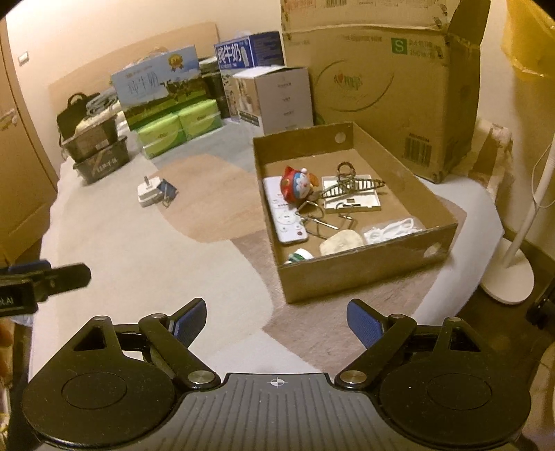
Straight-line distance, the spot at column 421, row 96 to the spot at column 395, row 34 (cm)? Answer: Estimated: 11.4 cm.
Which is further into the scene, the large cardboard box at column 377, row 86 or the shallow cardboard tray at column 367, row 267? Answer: the large cardboard box
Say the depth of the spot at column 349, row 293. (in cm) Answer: Maybe 27.7 cm.
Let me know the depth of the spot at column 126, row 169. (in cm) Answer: Around 67.4 cm.
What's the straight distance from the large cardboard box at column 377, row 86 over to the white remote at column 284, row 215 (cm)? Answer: About 29.4 cm apart.
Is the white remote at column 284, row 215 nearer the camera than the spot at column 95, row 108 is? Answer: yep
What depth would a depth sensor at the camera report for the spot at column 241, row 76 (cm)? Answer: 48.3 cm, roughly.
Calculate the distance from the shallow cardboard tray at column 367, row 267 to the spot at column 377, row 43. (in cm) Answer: Somewhere around 37.4 cm.
